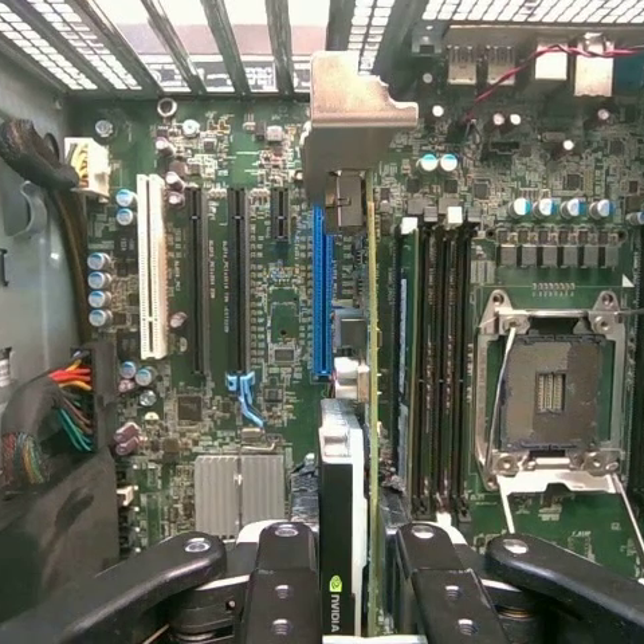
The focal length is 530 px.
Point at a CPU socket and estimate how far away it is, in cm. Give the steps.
Location: (549, 392)
Endpoints: (548, 485), (550, 309)
Apparent size = sqrt((550 - 548)^2 + (485 - 309)^2) = 176 px
Real size: about 8.8 cm
Depth = focal length * real size / apparent size = 530 * 8.8 / 176 = 26.5 cm
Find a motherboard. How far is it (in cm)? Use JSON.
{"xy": [530, 211], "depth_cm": 26.0}
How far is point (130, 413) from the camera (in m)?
0.265
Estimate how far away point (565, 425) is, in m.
0.269
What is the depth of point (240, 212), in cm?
25.2
